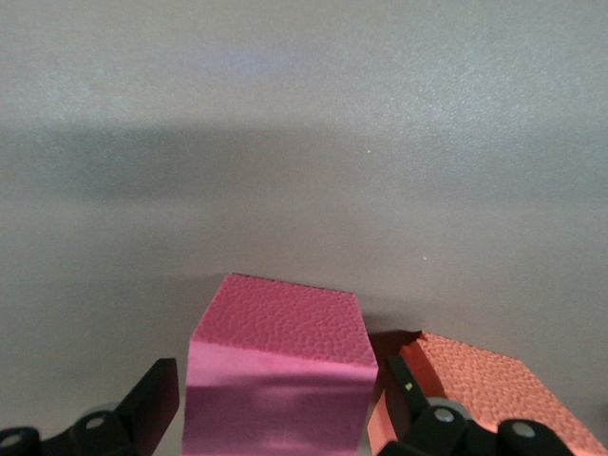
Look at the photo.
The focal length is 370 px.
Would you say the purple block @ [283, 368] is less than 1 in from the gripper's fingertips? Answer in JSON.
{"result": false}
